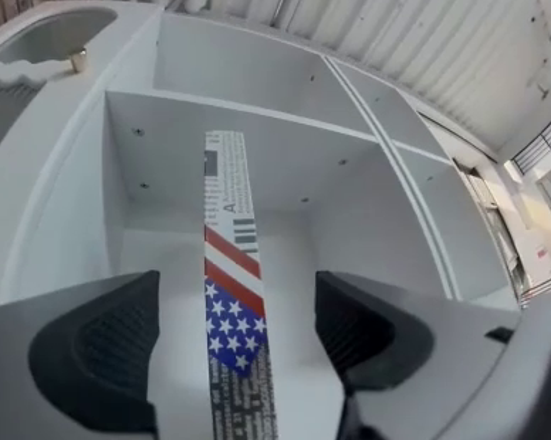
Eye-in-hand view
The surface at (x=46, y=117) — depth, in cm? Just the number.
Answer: 9.8
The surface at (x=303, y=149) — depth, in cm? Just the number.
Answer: 30.1
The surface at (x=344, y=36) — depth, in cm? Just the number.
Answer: 119.3
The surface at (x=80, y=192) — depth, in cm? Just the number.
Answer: 14.8
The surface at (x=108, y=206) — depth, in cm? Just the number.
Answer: 23.1
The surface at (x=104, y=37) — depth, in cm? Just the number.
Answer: 15.8
